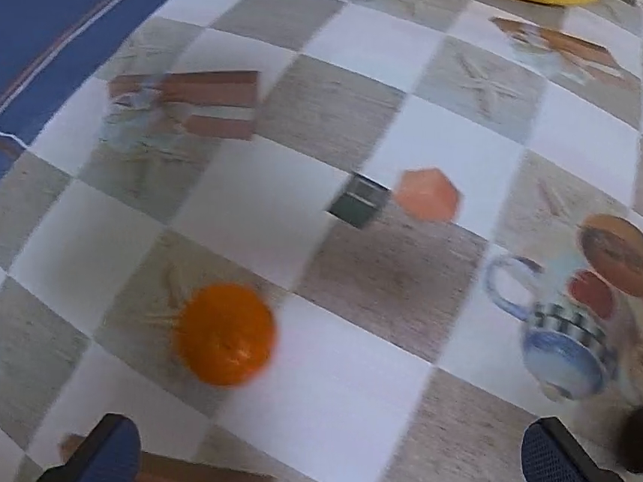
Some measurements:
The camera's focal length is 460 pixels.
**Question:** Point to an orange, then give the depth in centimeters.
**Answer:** [227, 333], 15 cm

